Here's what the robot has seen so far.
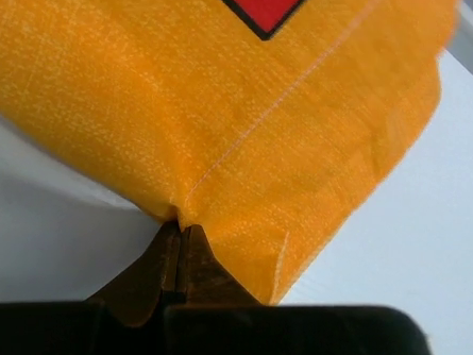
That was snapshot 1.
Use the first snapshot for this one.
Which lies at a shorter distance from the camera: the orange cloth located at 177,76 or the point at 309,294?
orange cloth located at 177,76

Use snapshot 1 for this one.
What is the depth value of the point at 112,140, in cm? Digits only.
12.5

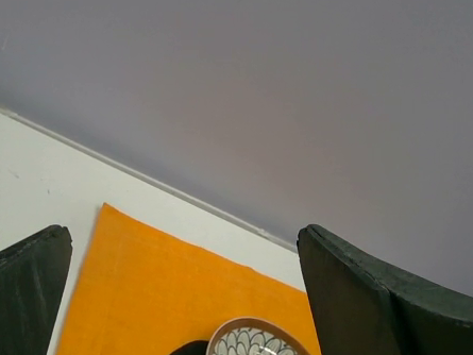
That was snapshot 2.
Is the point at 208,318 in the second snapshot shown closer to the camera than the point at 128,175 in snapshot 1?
Nope

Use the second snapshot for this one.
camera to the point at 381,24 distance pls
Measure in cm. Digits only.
66.0

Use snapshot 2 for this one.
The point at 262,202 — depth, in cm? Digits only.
84.4

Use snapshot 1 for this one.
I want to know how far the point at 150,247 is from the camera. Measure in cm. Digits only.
11.6

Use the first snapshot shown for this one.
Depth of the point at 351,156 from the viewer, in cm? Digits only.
17.9

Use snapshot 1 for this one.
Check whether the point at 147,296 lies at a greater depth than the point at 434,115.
Nope

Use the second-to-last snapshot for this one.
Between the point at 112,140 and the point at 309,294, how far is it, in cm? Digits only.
10.5

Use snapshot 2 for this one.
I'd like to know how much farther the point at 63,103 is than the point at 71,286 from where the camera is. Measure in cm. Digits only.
20.3

